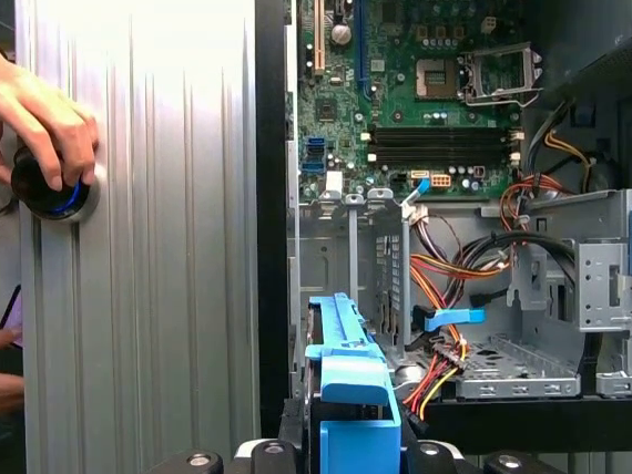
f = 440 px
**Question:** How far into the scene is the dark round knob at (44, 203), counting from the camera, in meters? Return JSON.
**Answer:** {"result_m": 0.41}

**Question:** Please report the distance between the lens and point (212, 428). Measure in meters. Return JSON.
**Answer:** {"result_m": 0.45}

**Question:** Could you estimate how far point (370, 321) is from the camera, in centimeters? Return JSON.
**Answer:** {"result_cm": 44}

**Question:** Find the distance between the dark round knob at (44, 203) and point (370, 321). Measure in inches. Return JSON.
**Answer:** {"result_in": 13}

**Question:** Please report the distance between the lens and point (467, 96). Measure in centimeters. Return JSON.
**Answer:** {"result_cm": 44}

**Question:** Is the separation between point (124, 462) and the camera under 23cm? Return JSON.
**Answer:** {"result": false}

